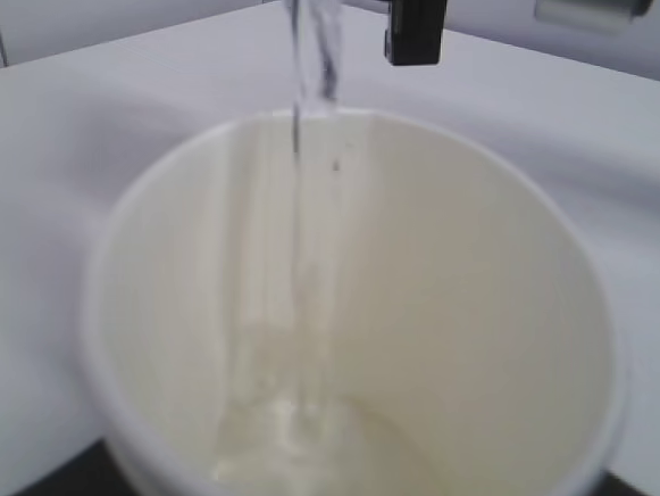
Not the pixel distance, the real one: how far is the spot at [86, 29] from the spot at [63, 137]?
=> About 18.2 centimeters.
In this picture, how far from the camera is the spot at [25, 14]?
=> About 39.9 centimeters.
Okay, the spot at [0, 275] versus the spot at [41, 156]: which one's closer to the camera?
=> The spot at [0, 275].
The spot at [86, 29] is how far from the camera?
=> About 44.6 centimeters.
